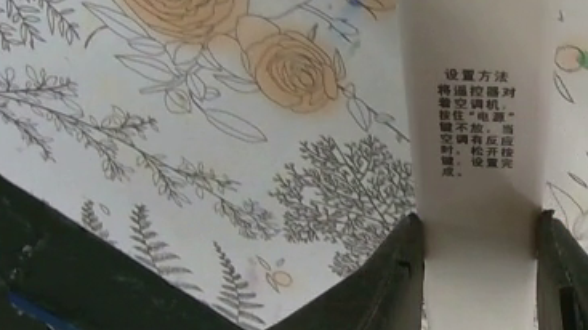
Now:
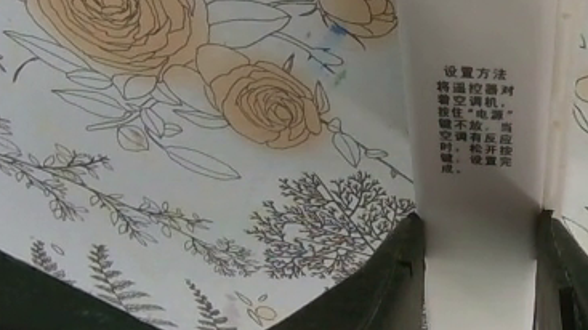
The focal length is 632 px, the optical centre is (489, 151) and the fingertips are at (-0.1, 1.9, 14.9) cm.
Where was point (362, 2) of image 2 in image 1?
out of view
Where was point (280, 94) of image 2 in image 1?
[304, 61]
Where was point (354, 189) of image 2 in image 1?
[365, 153]
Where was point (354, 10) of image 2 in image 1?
out of view
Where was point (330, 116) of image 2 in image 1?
[346, 81]
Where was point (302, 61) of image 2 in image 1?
[323, 31]
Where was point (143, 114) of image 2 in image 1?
[188, 79]
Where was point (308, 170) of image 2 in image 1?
[325, 133]
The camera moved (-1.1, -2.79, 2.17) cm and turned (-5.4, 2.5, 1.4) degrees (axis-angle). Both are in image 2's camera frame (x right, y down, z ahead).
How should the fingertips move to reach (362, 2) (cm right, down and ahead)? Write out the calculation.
In image 1: out of view, so can't triangulate
Estimated depth ≈ 14.1 cm
Right of the camera = (x - centre x) × depth / focal length = (362 - 489) × 14.1 / 632 = -2.8 cm
Down from the camera = (y - centre y) × depth / focal length = (2 - 151) × 14.1 / 632 = -3.3 cm
From the fingertips = (right, down, depth) - fingertips = (-2.8, -3.3, 14.1) - (-0.1, 1.9, 14.9) = (-2.7, -5.2, -0.8) cm
Is that point where the fingertips would close? no
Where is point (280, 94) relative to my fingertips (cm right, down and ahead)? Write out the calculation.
In image 1: (304, 61)
Lens distortion: small
Without the rotation = (304, 61) rotated by (5.4, -2.5, -1.4) degrees = (267, 3)
Parallax in y = 3 - 94 = -91 px
Pixels from centre = 3 - 151 = -148 px
Depth = (focal length × move down - pixels from centre × move ahead) / parallax = (632 × (-2.79) - (-148) × 2.17) / (-91) = (-1763.28 - (-321.16)) / (-91) = -1442.12 / (-91) = 15.8 cm
Right of the camera = (x - centre x) × depth / focal length = (280 - 489) × 15.8 / 632 = -5.2 cm
Down from the camera = (y - centre y) × depth / focal length = (94 - 151) × 15.8 / 632 = -1.4 cm
From the fingertips = (right, down, depth) - fingertips = (-5.2, -1.4, 15.8) - (-0.1, 1.9, 14.9) = (-5.1, -3.3, 0.9) cm
Is that point where the fingertips would close? no
